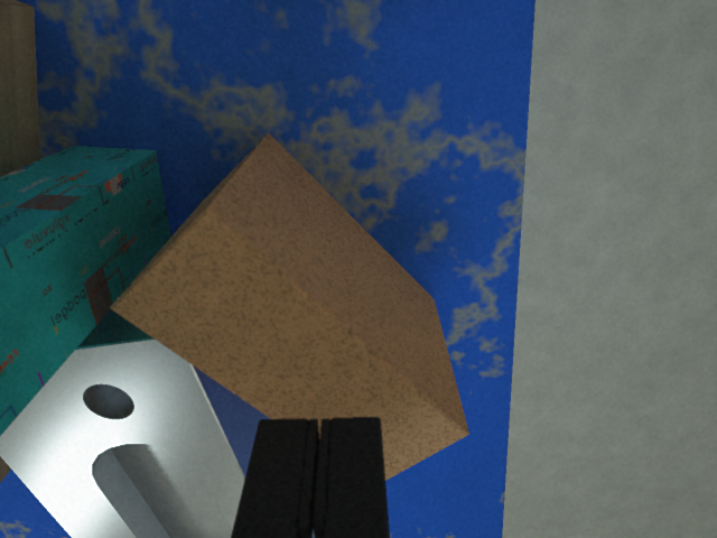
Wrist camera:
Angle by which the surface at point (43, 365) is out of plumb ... 0 degrees
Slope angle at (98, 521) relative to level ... 0 degrees
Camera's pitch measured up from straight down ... 30 degrees
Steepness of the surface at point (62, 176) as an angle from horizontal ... 90 degrees
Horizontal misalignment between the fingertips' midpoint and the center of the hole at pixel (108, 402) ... 7.8 centimeters
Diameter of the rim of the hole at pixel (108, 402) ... 1.7 centimeters
